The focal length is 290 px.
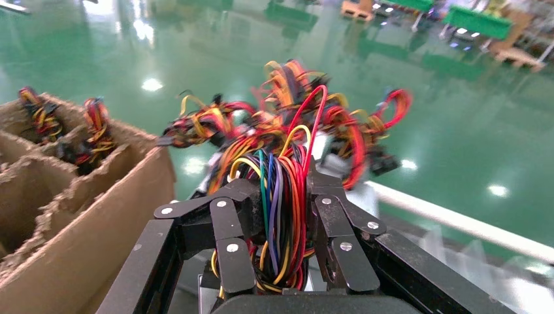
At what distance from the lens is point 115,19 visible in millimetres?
3151

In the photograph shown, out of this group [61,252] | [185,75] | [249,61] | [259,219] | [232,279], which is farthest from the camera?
[249,61]

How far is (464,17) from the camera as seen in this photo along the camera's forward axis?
437.4 cm

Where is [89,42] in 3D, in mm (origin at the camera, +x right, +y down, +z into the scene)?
(-1782, -1105, 2658)

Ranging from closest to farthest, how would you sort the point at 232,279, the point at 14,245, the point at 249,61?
1. the point at 232,279
2. the point at 14,245
3. the point at 249,61

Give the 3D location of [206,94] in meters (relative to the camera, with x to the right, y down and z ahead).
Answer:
(-0.612, -0.556, 2.411)

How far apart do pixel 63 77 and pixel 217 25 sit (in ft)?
6.774

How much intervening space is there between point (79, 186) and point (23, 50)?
2831 millimetres

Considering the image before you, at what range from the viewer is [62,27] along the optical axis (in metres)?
2.763

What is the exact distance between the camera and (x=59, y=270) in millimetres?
318

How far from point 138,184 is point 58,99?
0.825 feet

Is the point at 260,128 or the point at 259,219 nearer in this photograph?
the point at 259,219

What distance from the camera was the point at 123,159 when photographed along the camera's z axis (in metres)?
0.475

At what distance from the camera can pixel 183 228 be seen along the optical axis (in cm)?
10.8

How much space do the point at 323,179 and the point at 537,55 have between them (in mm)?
5789

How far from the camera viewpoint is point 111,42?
2731mm

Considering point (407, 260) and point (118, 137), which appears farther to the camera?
point (118, 137)

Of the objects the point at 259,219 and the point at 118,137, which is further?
the point at 118,137

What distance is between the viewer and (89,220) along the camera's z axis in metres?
0.340

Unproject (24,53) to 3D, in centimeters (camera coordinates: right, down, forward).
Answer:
(-208.2, -87.4, 231.2)

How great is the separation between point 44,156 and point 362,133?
1.572ft

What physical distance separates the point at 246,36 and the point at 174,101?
5.783 feet

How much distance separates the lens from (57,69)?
7.344 feet
